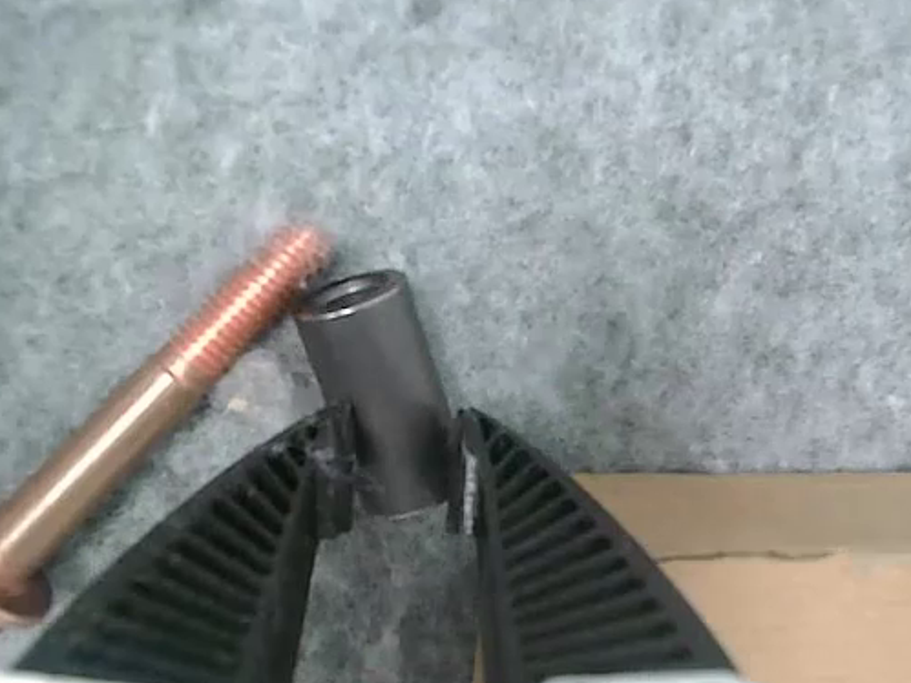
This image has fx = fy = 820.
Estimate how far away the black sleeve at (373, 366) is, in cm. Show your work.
Real size ≈ 3.7 cm
Opposite edges: (343, 279), (423, 508)
Size in pixels = √((423 − 343)² + (508 − 279)²) = 243 px
Depth = focal length × real size ÷ size in pixels = 820 × 3.7 ÷ 243 = 12.5 cm
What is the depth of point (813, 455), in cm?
17.1
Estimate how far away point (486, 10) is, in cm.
14.0
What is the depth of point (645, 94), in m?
0.151
